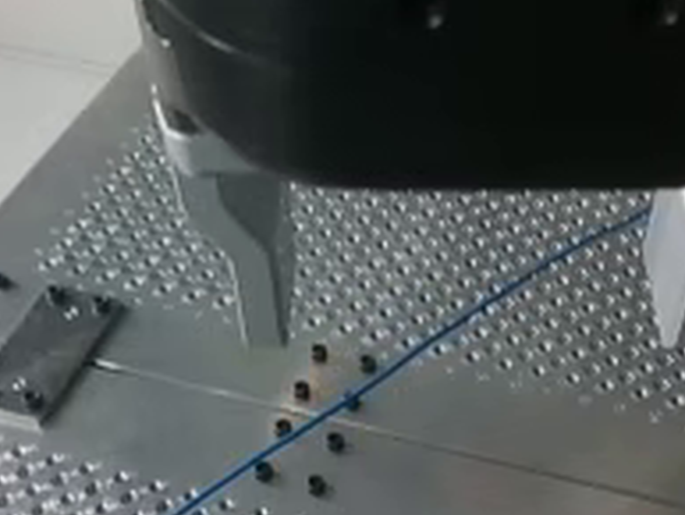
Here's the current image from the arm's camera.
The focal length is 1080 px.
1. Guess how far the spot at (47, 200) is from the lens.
29.7 inches.
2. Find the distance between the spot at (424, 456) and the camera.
22.9 inches.
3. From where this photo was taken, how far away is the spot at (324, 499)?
22.1 inches.
